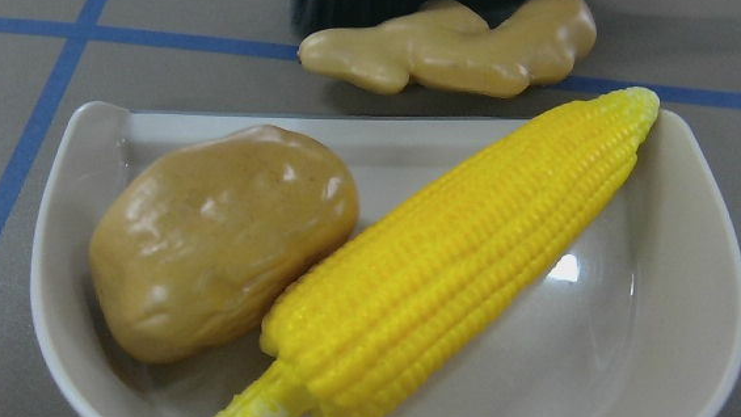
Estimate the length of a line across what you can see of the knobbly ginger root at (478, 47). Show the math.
True size ≈ 13.0 cm
Edges: (302, 63), (594, 38)
Size in the image = √((594 - 302)² + (63 - 38)²) = 293 px
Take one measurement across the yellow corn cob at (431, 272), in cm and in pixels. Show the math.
True size ≈ 4.8 cm
Edges: (384, 216), (480, 329)
Size in the image = √((480 - 384)² + (329 - 216)²) = 148 px
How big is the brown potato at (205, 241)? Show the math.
True size ≈ 8.9 cm
Edges: (111, 333), (312, 139)
Size in the image = √((312 - 111)² + (333 - 139)²) = 279 px
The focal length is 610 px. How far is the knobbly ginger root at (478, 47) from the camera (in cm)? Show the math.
Distance from the camera = focal length · true size / size in the image = 610 · 13.0 / 293 = 27.1 cm
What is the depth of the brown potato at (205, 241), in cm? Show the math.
Distance from the camera = focal length · true size / size in the image = 610 · 8.9 / 279 = 19.5 cm
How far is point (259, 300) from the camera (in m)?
0.190
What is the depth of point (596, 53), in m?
0.299
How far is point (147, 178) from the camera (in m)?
0.195
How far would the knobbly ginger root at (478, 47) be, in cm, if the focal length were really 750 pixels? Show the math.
Distance from the camera = focal length · true size / size in the image = 750 · 13.0 / 293 = 33.3 cm
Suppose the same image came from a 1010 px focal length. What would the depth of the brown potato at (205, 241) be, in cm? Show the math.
Distance from the camera = focal length · true size / size in the image = 1010 · 8.9 / 279 = 32.2 cm
